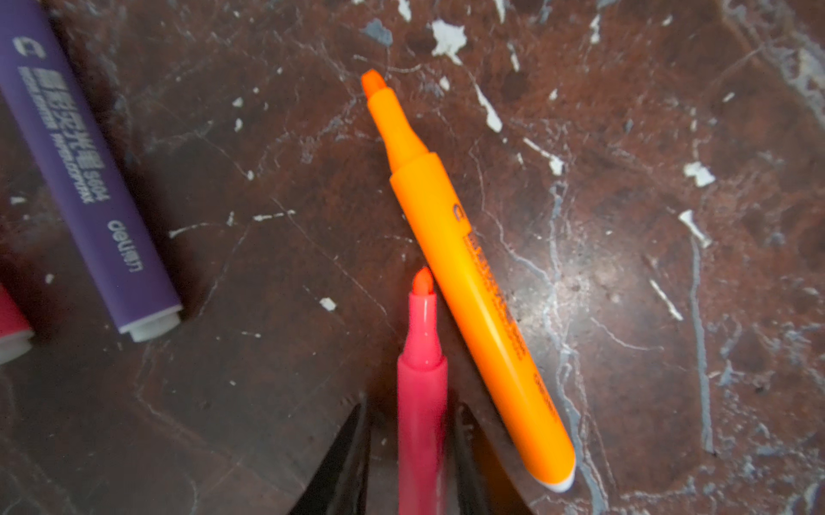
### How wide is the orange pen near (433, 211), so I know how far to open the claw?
Approximately 1.5 centimeters

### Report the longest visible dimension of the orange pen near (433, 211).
Approximately 12.2 centimeters

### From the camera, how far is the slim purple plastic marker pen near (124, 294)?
Approximately 8.5 centimeters

